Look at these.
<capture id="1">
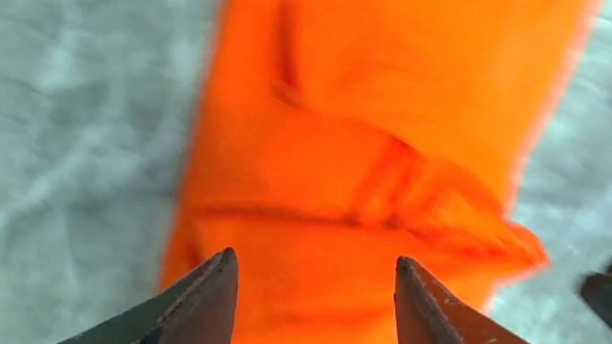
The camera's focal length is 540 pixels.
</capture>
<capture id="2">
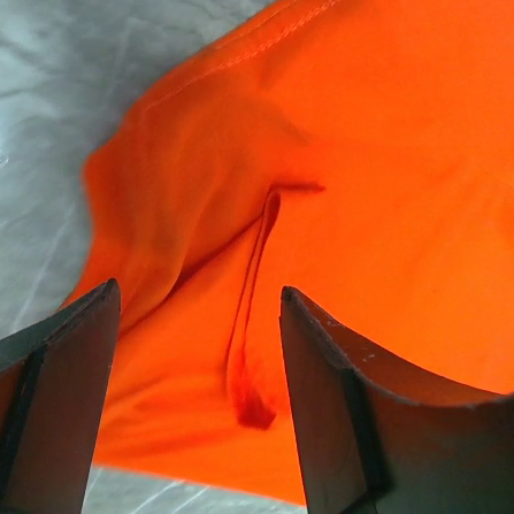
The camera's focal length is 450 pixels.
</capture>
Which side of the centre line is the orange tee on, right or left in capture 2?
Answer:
right
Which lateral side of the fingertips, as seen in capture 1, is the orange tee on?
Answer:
right
